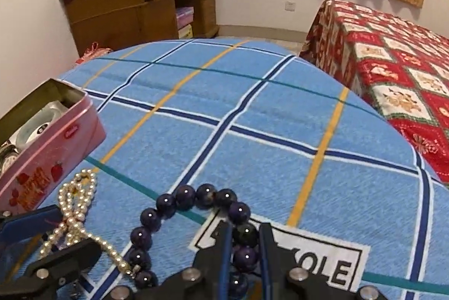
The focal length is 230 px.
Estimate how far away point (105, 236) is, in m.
0.131
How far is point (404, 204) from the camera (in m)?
0.116
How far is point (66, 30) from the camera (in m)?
0.881
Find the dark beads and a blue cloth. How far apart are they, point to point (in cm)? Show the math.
Dark beads: pixel (189, 197), depth ≈ 14.3 cm
Blue cloth: pixel (288, 124), depth ≈ 18.3 cm
Gap in the image plane ≈ 8.8 cm
Depth gap = 18.3 - 14.3 = 4.0 cm
Distance = √(gap in the image plane² + depth gap²) = √(8.8² + 4.0²) = 9.7 cm
